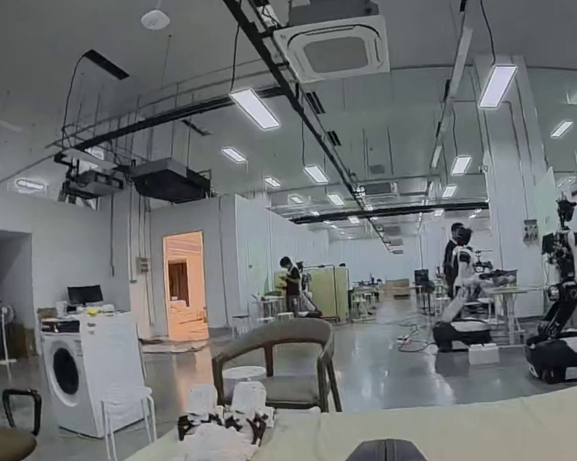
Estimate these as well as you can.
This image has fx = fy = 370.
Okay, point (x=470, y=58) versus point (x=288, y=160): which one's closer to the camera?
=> Point (x=470, y=58), by the look of it.
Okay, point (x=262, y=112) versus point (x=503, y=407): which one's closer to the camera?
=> Point (x=503, y=407), by the look of it.
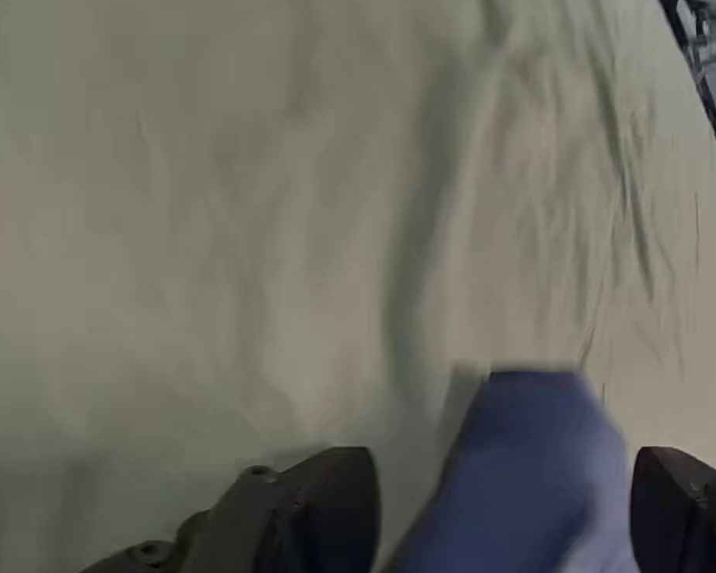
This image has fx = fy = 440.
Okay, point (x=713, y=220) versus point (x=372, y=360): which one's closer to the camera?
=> Point (x=372, y=360), by the look of it.
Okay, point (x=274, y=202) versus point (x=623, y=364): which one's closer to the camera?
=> Point (x=274, y=202), by the look of it.
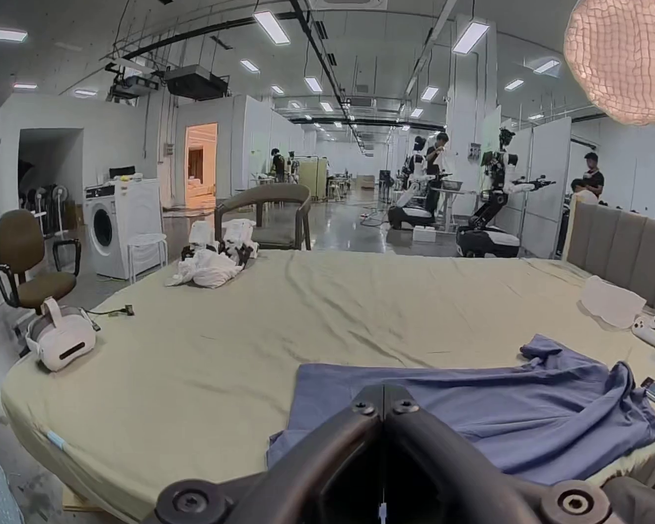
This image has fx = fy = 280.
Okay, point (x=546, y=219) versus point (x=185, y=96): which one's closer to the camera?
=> Point (x=546, y=219), by the look of it.
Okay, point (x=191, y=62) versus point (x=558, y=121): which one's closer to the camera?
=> Point (x=558, y=121), by the look of it.
